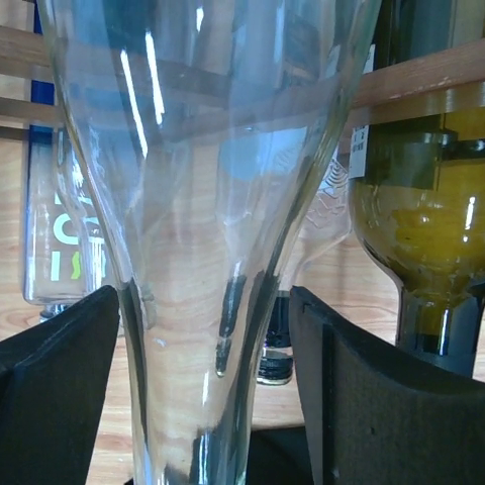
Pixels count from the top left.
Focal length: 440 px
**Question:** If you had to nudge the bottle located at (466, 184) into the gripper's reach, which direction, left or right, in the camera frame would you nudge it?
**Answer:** left

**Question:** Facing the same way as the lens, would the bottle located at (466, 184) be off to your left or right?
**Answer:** right

